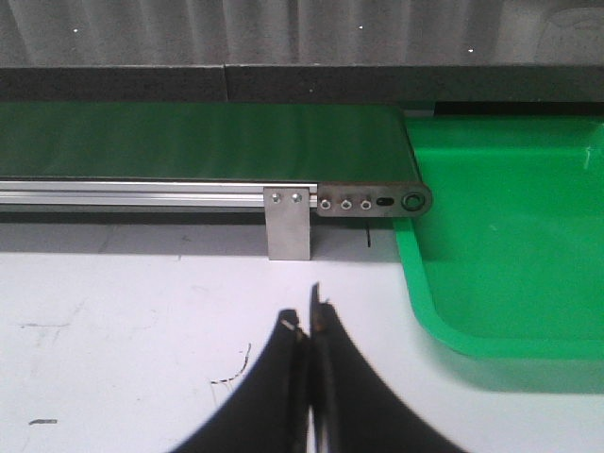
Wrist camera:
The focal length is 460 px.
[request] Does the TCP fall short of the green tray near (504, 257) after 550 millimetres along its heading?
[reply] nope
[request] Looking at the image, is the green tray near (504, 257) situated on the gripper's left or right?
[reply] right
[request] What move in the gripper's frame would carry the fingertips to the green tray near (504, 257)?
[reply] 155 millimetres right, 87 millimetres down, 233 millimetres forward
